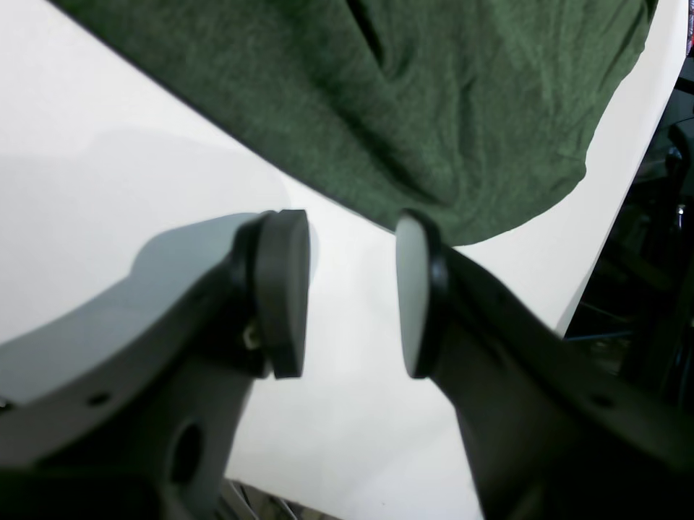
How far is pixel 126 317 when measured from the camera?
90 millimetres

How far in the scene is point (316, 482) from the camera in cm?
15.9

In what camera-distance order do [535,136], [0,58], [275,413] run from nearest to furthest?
1. [0,58]
2. [275,413]
3. [535,136]

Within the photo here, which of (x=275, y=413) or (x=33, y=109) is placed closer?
(x=33, y=109)

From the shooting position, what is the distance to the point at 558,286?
14.70 inches

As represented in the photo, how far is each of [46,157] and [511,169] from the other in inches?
7.48

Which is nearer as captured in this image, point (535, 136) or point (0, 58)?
point (0, 58)

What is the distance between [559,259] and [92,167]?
0.362m

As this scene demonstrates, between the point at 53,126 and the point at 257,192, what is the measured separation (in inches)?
1.74

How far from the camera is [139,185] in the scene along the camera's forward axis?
8.5 centimetres

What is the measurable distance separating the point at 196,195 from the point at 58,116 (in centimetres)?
2.9

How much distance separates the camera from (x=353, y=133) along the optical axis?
0.411 feet

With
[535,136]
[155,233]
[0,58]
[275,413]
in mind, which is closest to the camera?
[0,58]

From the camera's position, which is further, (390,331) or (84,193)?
(390,331)

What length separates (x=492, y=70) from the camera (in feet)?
0.550

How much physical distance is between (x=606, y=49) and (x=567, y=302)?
0.256 meters

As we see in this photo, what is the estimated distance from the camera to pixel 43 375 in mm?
82

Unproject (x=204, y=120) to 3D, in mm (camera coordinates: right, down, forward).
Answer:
(-32, -31, 91)

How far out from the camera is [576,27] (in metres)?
0.221

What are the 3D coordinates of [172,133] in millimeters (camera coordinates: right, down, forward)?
(-37, -27, 87)

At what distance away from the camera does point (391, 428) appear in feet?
0.642

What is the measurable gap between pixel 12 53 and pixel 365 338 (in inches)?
5.07

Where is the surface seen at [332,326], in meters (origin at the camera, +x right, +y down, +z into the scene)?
(-0.005, 0.024, 0.142)
